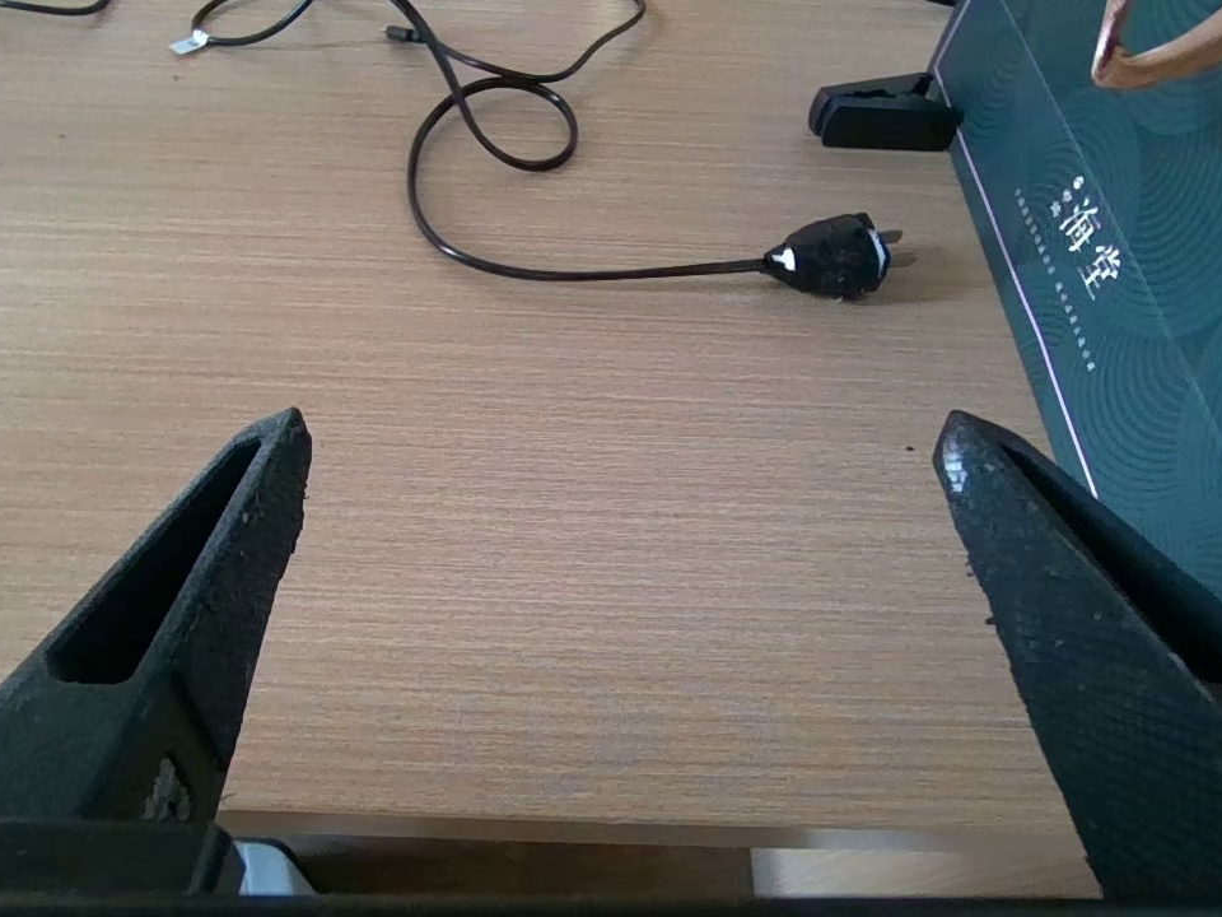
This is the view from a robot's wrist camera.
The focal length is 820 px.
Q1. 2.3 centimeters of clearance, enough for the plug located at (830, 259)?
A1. no

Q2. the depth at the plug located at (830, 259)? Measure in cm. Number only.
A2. 34.4

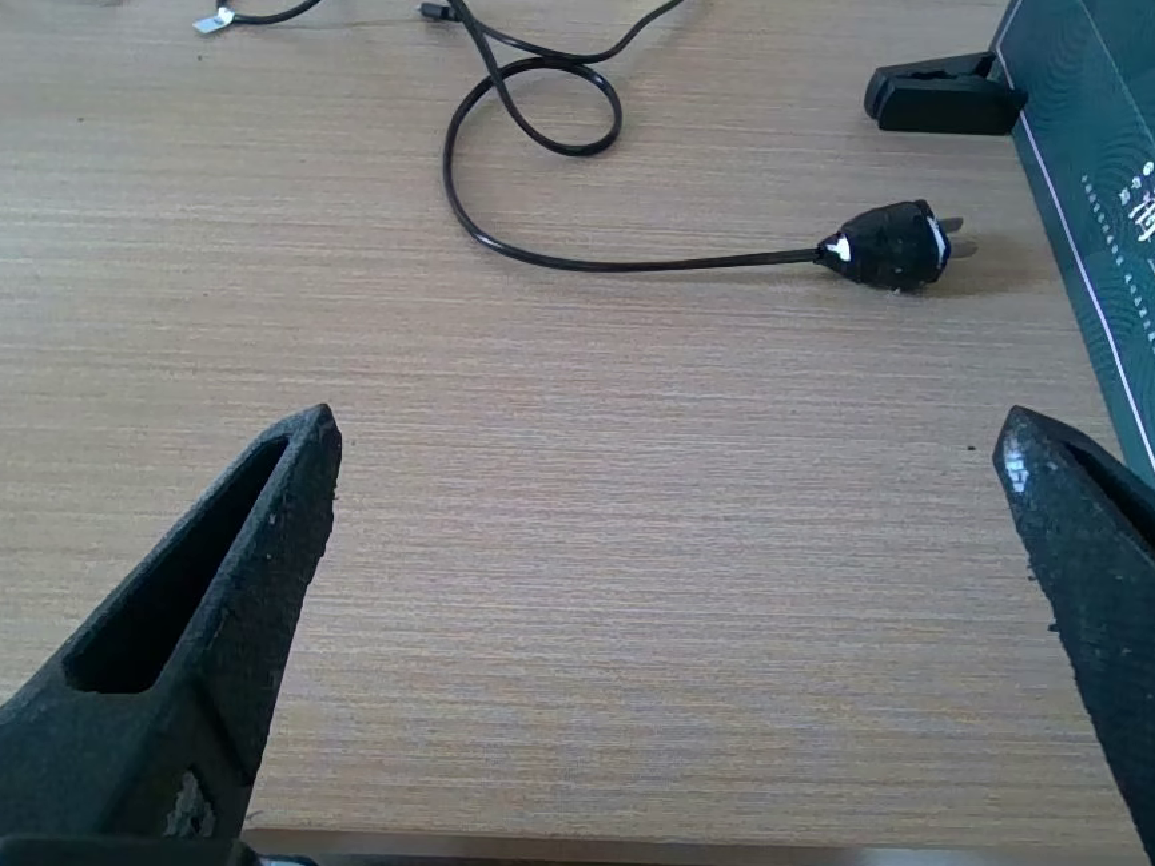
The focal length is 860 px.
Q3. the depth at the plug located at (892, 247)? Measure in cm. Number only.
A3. 34.5

